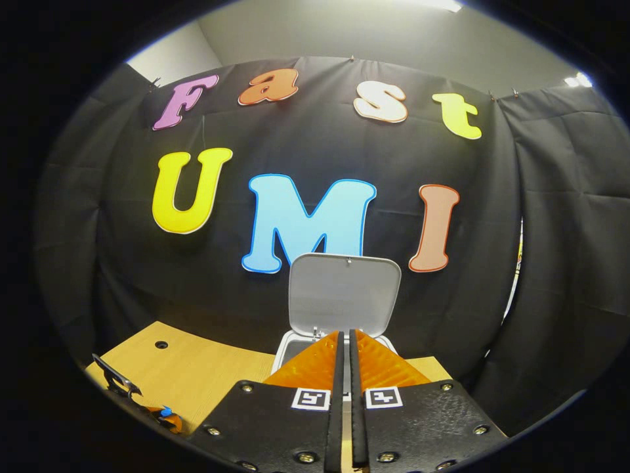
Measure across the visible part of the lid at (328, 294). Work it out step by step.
True span ~ 19.1 cm
Edge pixels: (288, 294), (395, 296)
Span in pixels = sqrt((395 - 288)**2 + (296 - 294)**2) = 107 px
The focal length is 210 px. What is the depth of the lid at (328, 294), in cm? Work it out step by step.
Depth = focal length * true span / span in pixels = 210 * 19.1 / 107 = 37.5 cm
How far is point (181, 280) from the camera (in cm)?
51.8
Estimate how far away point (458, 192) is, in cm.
58.2
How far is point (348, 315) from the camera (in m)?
0.37
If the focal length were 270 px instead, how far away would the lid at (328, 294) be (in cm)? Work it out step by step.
Depth = focal length * true span / span in pixels = 270 * 19.1 / 107 = 48.2 cm
